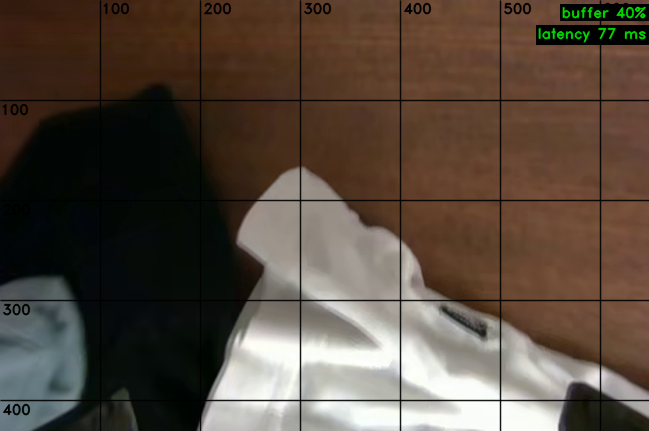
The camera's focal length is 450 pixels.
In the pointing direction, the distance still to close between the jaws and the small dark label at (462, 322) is 57mm.
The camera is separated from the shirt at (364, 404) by 153mm.
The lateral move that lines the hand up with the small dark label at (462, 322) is 38mm to the right.
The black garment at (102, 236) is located 117mm from the end effector's fingertips.
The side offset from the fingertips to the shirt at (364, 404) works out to 5mm to the right.
